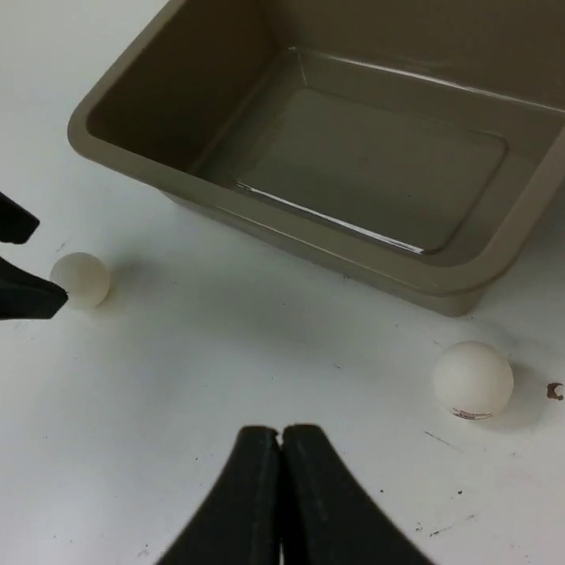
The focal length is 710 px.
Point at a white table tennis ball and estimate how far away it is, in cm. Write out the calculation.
Position in the image: (472, 373)
Edges: (436, 362), (508, 398)
Apparent size = sqrt((508 - 436)^2 + (398 - 362)^2) = 80 px
Actual size ≈ 3.9 cm
Distance from the camera = focal length * actual size / apparent size = 710 * 3.9 / 80 = 34.6 cm
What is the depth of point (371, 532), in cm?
8.2
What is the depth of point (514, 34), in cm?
44.5
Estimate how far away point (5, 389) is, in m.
0.494
